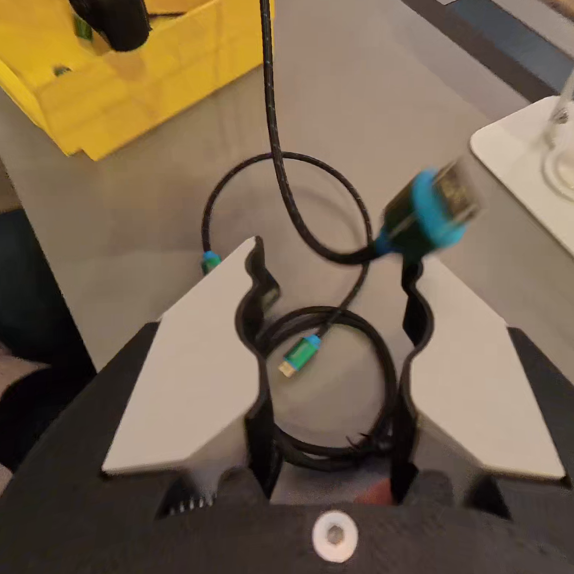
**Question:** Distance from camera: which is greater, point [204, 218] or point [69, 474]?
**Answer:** point [204, 218]

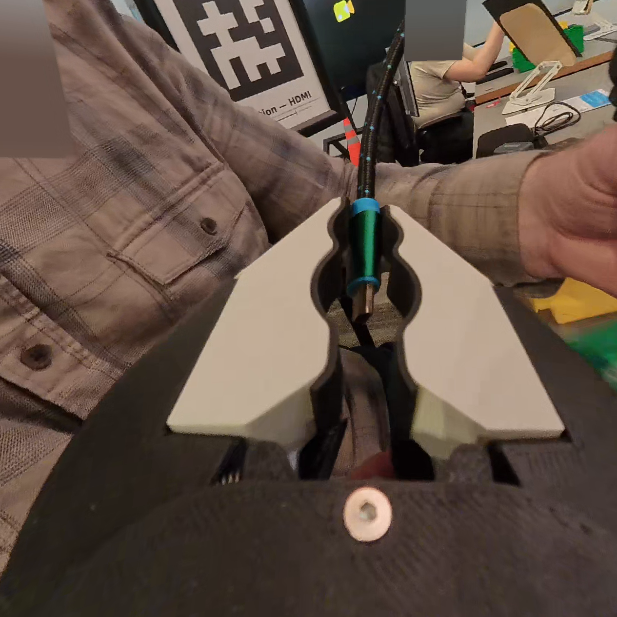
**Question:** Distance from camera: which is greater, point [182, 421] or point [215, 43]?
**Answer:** point [215, 43]

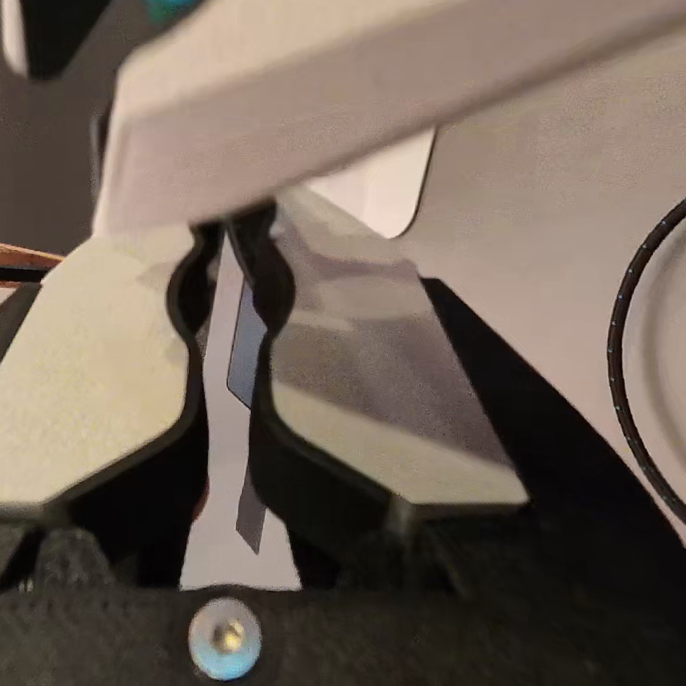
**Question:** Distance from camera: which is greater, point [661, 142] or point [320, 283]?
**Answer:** point [661, 142]

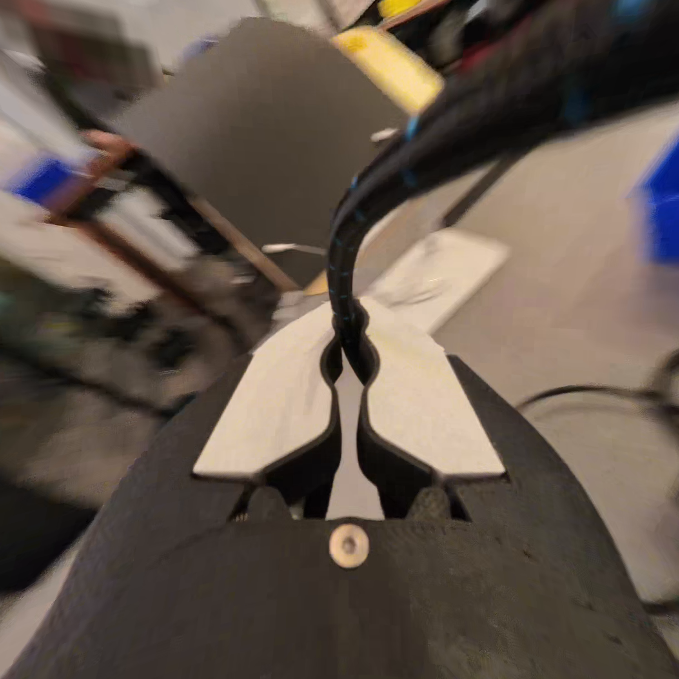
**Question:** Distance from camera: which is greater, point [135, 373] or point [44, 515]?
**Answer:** point [135, 373]

